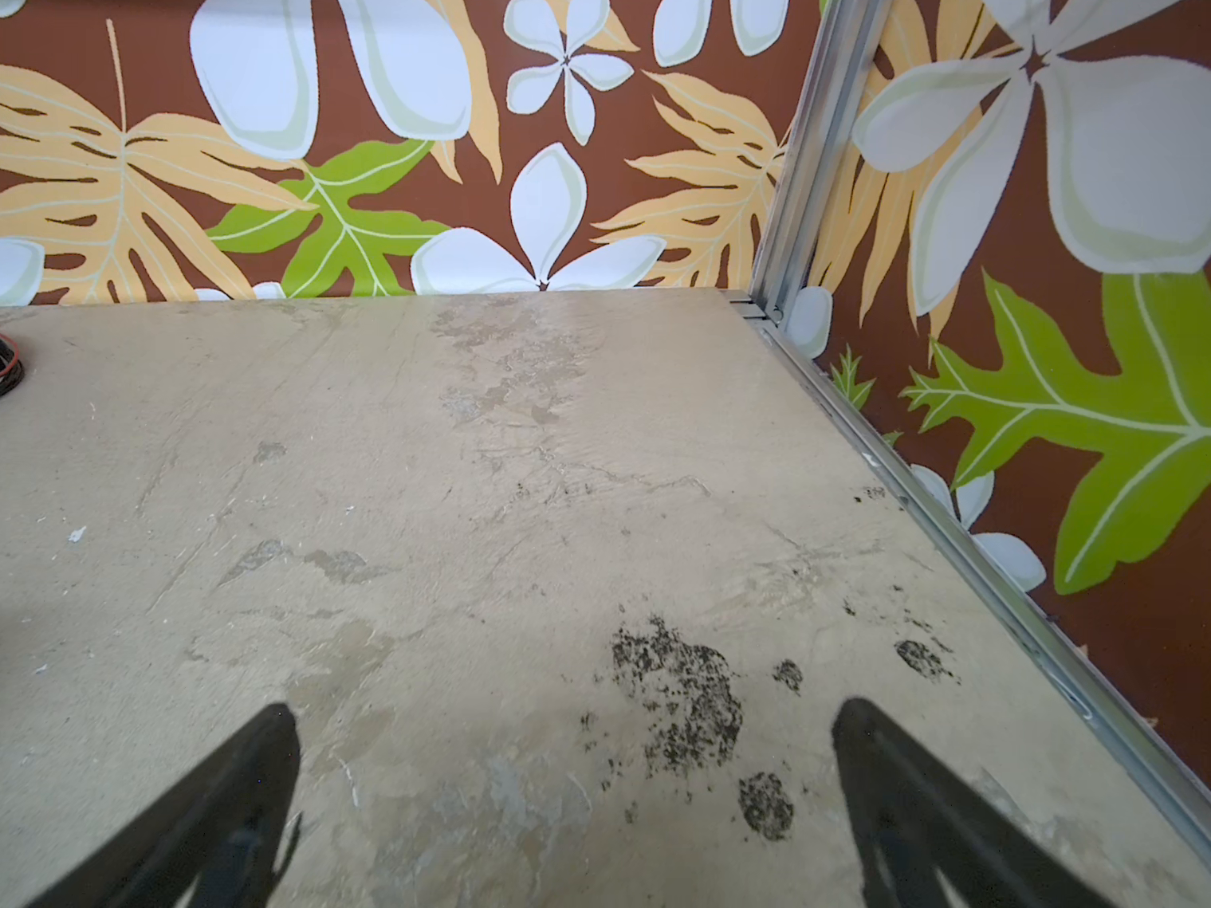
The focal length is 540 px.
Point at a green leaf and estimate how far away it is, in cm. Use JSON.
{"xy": [353, 238], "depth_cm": 45.1}
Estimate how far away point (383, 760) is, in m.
0.184
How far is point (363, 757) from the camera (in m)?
0.185
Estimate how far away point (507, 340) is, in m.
0.399
